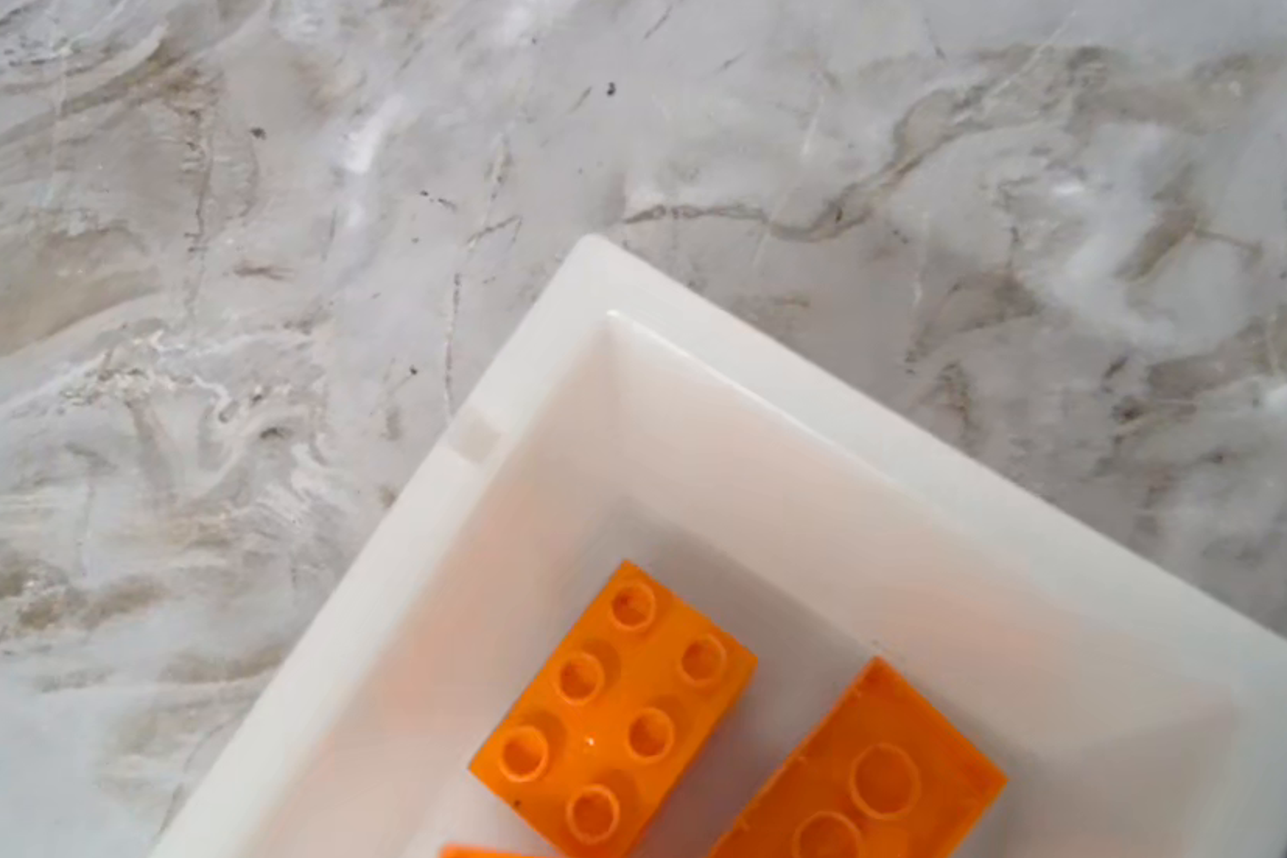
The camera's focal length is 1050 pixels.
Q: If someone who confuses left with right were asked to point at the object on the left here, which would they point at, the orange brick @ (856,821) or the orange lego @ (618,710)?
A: the orange brick
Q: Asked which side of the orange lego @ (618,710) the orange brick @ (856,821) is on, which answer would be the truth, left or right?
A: right
